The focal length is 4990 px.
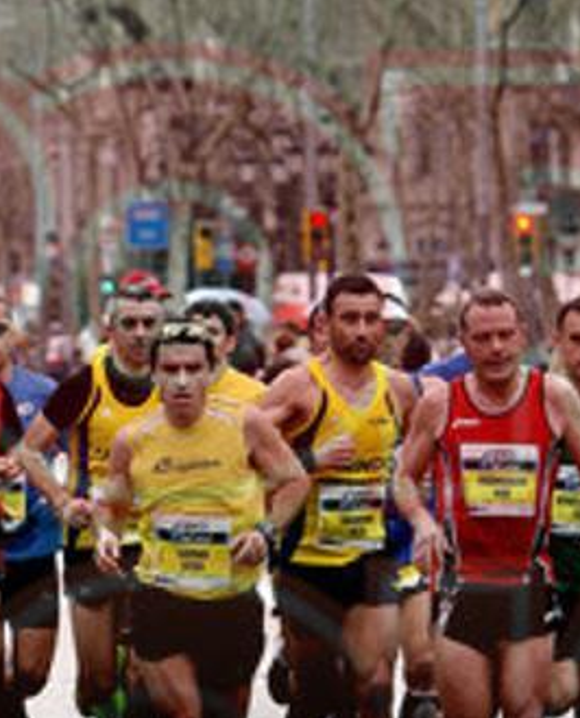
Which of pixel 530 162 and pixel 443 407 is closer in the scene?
pixel 443 407

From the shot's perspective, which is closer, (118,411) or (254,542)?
(254,542)

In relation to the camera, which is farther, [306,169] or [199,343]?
[306,169]

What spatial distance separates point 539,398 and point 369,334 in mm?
765

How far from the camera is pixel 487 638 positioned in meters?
13.7

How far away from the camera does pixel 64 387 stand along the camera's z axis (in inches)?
624

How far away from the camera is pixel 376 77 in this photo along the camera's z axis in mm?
67792

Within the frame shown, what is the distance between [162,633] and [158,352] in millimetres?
802

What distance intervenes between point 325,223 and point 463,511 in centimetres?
4890

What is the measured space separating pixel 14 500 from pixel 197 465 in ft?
9.67

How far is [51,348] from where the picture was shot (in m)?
59.4

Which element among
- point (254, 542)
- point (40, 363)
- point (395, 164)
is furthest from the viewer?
point (395, 164)

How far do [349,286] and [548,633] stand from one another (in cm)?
133

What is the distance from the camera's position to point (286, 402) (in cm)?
1442

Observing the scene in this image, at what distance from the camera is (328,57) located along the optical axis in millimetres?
79910

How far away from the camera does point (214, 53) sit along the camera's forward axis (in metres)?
75.2

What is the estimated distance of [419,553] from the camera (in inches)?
539

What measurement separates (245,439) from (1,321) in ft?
16.9

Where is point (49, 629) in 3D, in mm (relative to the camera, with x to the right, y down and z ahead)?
(-789, 886, 16330)

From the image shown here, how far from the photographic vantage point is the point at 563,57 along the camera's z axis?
6406 cm

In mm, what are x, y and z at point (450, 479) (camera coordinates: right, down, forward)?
(442, 331, 13761)

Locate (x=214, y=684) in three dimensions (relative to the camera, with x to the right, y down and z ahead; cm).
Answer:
(-20, 88, 1346)

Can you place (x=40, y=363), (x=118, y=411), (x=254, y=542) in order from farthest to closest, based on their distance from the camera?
1. (x=40, y=363)
2. (x=118, y=411)
3. (x=254, y=542)
